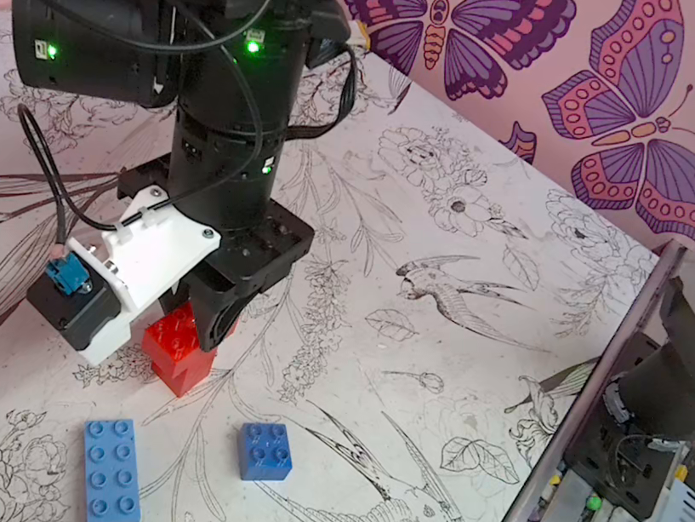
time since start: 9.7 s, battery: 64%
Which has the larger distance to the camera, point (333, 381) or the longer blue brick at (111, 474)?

That would be point (333, 381).

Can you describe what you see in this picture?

A black and white robot gripper is over a red toy brick on a surface printed with flowers and birds, with two blue bricks nearby and purple butterflies on the pink background.

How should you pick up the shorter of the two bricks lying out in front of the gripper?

Grip opposite sides gently and lift straight up.

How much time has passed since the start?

9.7 seconds have passed since the start.

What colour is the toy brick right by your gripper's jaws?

Red

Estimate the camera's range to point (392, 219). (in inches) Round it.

25 in or so.

